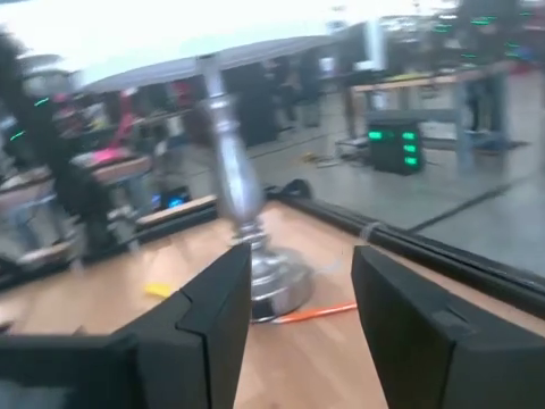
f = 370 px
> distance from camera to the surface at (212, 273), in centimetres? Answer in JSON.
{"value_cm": 8.2}
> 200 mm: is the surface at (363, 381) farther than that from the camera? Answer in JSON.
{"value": true}
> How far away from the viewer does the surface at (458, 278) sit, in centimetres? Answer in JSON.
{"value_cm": 41.2}
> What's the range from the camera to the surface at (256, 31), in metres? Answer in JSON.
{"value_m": 0.277}
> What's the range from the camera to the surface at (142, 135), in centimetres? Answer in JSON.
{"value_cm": 366.2}
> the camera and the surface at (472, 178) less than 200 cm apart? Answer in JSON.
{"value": false}
